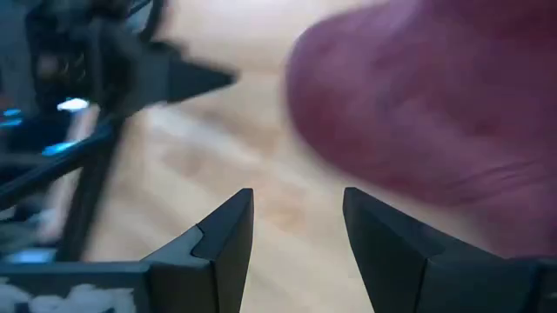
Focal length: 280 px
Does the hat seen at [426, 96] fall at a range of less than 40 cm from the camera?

yep

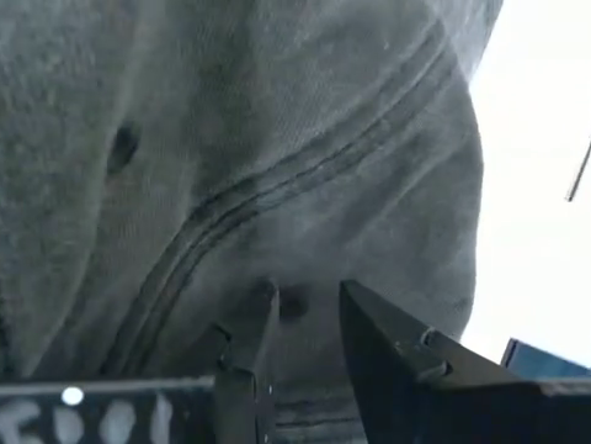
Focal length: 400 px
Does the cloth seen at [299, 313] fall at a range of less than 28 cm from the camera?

yep

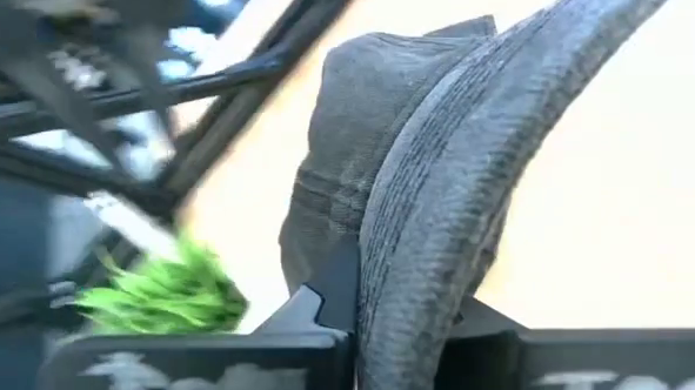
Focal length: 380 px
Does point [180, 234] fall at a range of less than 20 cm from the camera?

nope

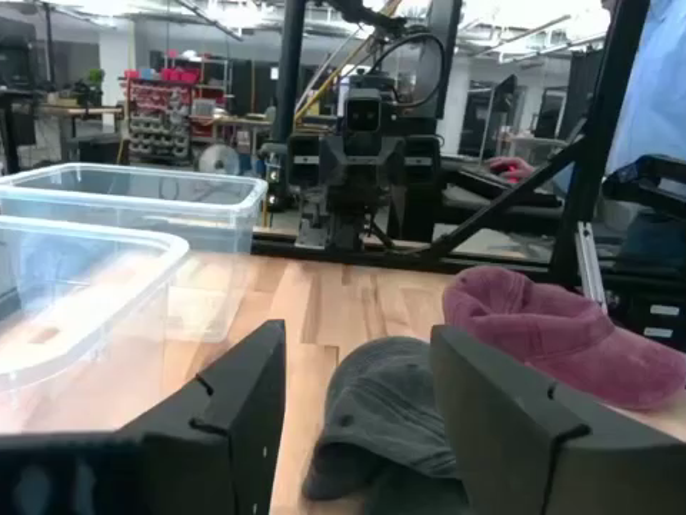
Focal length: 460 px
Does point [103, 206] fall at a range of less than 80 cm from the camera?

yep

